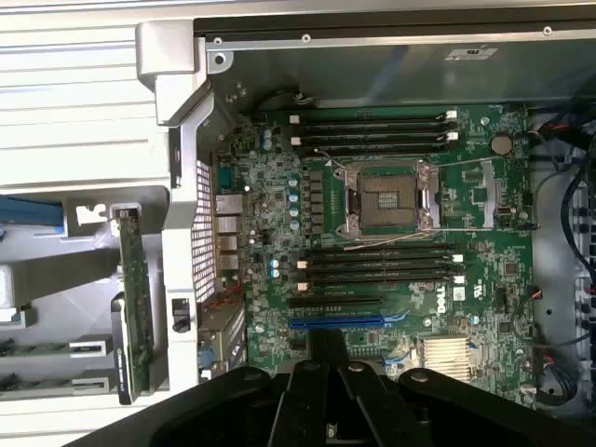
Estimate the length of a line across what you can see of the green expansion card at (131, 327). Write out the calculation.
True size: about 16.1 cm
Edges: (123, 210), (137, 395)
Size in pixels = sqrt((137 - 123)^2 + (395 - 210)^2) = 186 px
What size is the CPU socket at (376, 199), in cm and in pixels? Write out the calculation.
True size: about 8.5 cm
Edges: (344, 201), (434, 198)
Size in pixels = sqrt((434 - 344)^2 + (201 - 198)^2) = 90 px
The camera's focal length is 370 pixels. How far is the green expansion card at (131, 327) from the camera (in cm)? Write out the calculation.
Distance from the camera = focal length * true size / size in pixels = 370 * 16.1 / 186 = 32.0 cm
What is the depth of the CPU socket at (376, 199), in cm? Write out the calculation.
Distance from the camera = focal length * true size / size in pixels = 370 * 8.5 / 90 = 34.9 cm
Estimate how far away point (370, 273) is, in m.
0.355
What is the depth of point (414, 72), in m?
0.275
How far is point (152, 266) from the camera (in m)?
0.372
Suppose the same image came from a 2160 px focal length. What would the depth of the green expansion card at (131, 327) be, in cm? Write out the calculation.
Distance from the camera = focal length * true size / size in pixels = 2160 * 16.1 / 186 = 187.0 cm
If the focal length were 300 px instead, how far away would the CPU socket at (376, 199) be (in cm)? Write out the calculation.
Distance from the camera = focal length * true size / size in pixels = 300 * 8.5 / 90 = 28.3 cm
